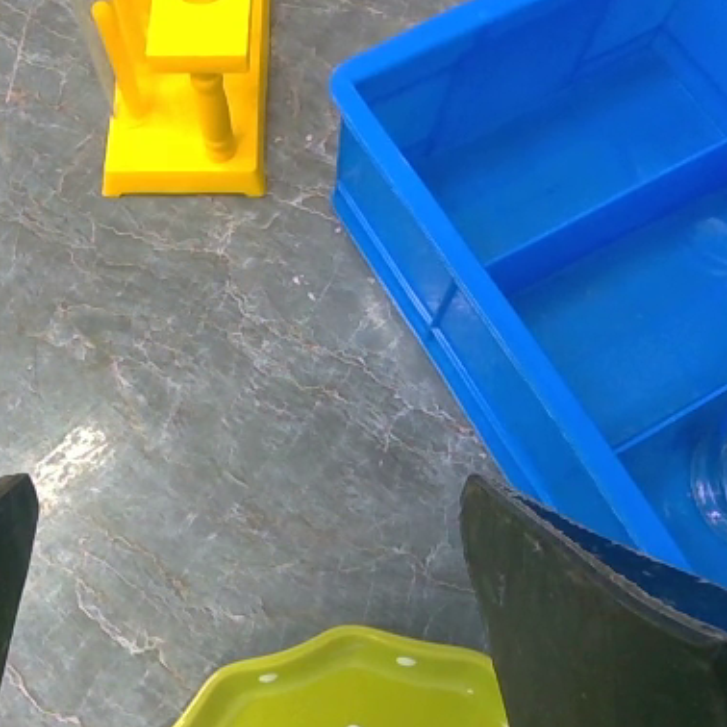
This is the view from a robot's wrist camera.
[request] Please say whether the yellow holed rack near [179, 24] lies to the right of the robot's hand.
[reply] nope
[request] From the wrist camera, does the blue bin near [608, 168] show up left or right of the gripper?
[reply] right
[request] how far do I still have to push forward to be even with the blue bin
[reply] 233 mm
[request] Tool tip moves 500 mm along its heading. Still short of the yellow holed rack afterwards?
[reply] nope
